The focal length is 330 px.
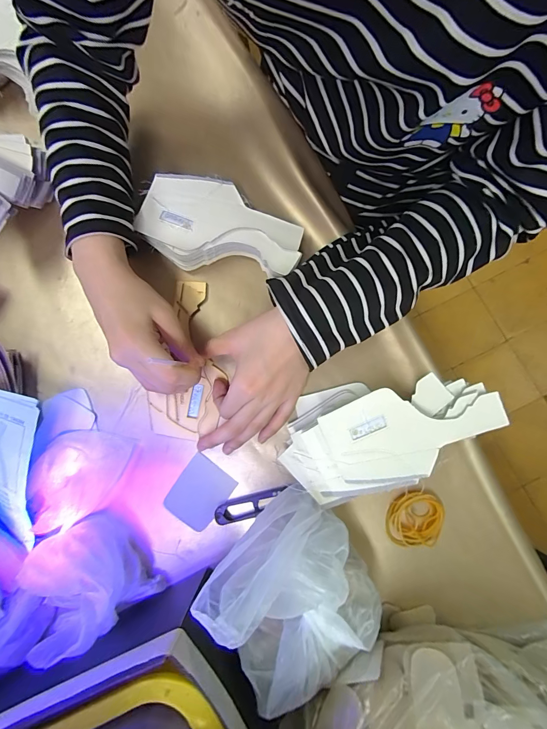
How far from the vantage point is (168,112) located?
1.312ft

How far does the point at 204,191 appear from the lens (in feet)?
1.144

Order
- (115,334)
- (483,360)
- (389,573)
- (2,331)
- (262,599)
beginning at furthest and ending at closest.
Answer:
1. (483,360)
2. (2,331)
3. (389,573)
4. (115,334)
5. (262,599)

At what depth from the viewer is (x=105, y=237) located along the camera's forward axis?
29.3 centimetres

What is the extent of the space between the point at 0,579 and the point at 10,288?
290mm

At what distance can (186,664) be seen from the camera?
214mm

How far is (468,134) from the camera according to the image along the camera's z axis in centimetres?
25.1

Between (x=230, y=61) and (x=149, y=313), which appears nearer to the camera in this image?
(x=149, y=313)

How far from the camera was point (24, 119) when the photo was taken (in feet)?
1.330

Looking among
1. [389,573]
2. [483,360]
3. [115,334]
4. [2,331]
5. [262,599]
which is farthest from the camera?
[483,360]

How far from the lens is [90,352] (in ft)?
1.176

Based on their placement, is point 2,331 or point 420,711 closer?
point 420,711

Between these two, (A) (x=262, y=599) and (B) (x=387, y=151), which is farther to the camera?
(B) (x=387, y=151)

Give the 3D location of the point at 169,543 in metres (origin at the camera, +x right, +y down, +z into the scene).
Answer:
(-0.102, 0.177, 0.328)

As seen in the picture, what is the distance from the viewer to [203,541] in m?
0.327

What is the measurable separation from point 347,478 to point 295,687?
14.9 cm

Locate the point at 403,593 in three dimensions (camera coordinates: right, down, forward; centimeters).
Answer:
(12.3, 21.6, 31.4)

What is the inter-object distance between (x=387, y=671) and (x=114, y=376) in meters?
0.355

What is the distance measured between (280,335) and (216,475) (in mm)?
157

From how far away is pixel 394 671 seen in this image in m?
0.253

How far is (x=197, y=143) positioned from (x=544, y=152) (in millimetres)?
338

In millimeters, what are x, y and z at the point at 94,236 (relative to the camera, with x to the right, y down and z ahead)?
(-157, -113, 292)

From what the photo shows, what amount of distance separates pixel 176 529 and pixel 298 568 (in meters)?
0.145
